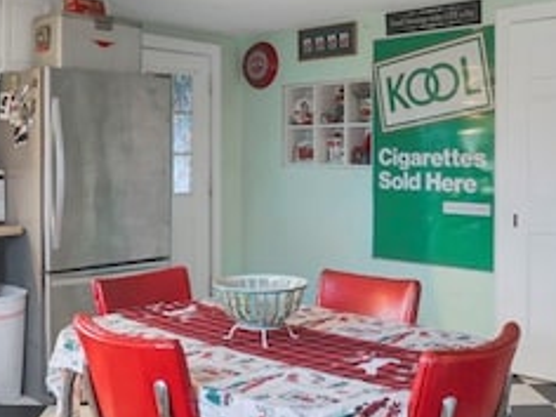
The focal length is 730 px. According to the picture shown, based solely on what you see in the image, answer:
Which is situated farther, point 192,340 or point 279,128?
point 279,128

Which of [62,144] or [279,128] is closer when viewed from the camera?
[62,144]

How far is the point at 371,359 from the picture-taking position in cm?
206

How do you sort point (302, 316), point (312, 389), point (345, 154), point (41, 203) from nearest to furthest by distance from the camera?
point (312, 389)
point (302, 316)
point (41, 203)
point (345, 154)

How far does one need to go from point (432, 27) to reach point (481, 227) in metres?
1.31

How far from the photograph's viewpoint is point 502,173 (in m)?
4.42

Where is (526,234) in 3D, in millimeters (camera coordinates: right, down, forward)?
(1441, 140, 4357)

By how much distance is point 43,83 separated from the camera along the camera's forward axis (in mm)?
3845

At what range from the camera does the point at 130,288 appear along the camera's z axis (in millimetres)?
2779

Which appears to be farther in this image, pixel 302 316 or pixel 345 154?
pixel 345 154

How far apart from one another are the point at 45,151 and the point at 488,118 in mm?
2606

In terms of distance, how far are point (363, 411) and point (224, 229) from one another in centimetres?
423

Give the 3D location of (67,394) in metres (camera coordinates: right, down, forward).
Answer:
(-0.67, 0.58, 2.35)

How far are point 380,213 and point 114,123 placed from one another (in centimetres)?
195

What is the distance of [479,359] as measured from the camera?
169 centimetres

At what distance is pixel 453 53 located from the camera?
15.1 ft

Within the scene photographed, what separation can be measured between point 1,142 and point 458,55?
2813 mm

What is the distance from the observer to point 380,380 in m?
1.87

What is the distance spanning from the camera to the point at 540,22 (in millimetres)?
4191

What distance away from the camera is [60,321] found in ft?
13.1

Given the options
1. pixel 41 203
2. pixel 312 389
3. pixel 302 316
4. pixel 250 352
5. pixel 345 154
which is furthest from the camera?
pixel 345 154

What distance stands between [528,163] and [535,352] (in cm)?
109

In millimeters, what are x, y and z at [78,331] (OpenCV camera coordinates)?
(-522, 316, 1928)
